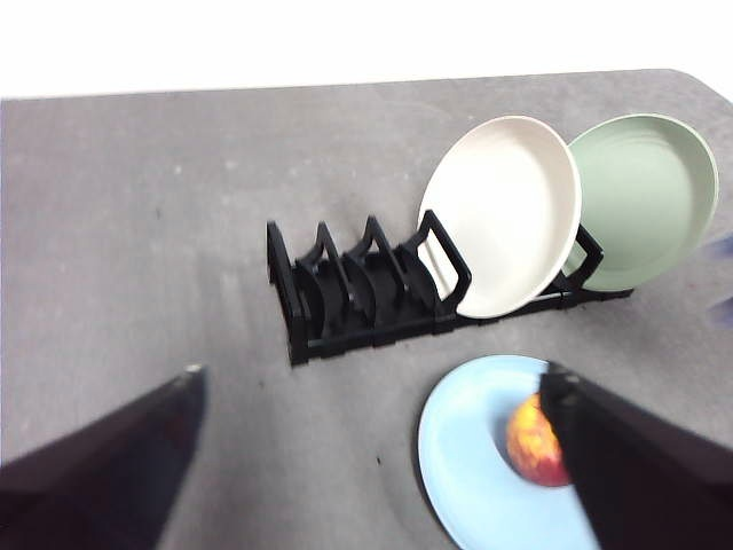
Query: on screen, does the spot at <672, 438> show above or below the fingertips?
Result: below
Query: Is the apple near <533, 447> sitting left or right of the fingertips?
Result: right
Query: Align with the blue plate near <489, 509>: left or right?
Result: right
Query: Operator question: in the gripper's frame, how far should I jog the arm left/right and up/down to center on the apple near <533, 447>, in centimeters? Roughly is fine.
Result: 12 right, 20 down
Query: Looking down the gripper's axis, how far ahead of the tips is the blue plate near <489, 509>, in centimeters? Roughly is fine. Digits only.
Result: 21
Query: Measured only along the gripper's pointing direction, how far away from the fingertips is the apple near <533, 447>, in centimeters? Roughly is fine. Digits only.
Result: 22
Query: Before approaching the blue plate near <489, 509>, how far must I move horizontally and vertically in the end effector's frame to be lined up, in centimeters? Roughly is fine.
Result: 9 right, 25 down
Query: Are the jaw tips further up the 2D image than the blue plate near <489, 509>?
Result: yes
